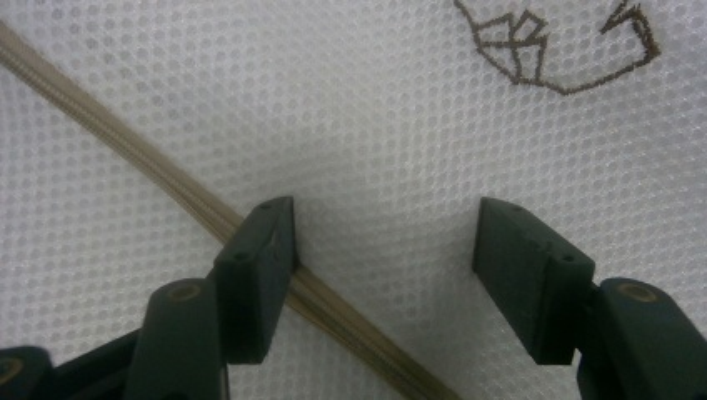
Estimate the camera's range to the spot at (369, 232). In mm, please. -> 112
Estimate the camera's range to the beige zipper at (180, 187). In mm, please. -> 112
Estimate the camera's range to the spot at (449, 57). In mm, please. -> 107
